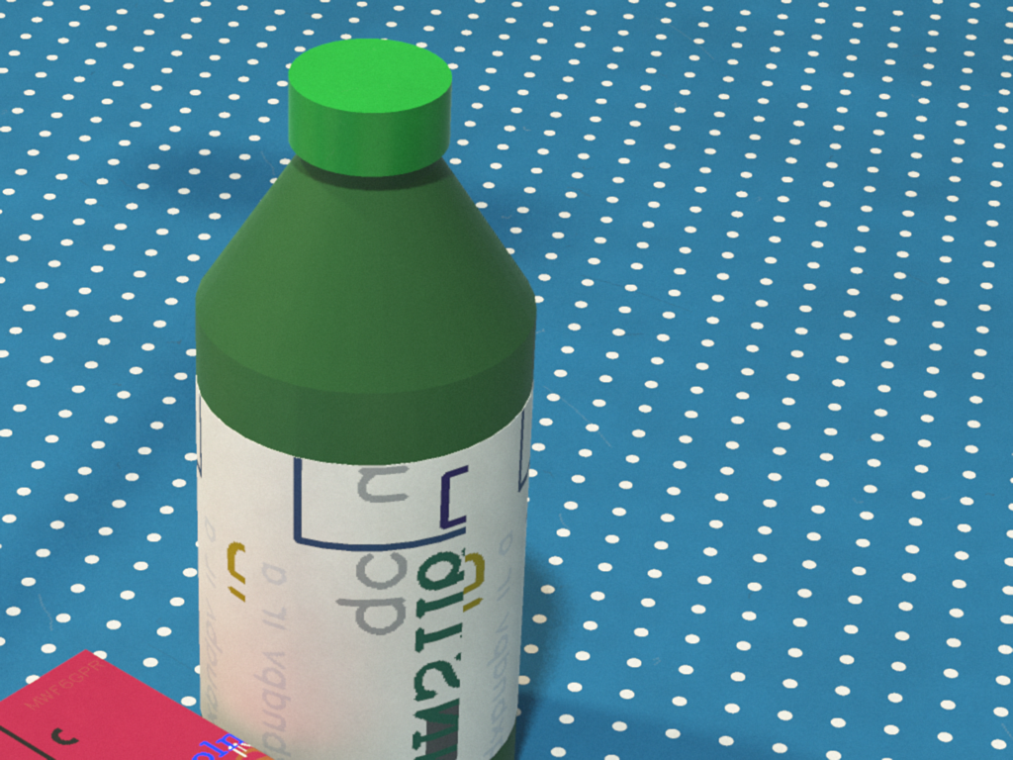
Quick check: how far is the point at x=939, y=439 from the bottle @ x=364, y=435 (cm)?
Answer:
23.3
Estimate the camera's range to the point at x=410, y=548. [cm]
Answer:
61.6
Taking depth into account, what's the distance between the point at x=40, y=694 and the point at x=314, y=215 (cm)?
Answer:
12.3
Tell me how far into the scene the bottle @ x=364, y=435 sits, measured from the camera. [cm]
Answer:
60.1
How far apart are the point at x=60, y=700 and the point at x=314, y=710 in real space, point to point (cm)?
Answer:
5.4
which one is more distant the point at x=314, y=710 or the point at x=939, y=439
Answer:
point at x=939, y=439
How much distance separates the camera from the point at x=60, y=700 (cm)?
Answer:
65.3
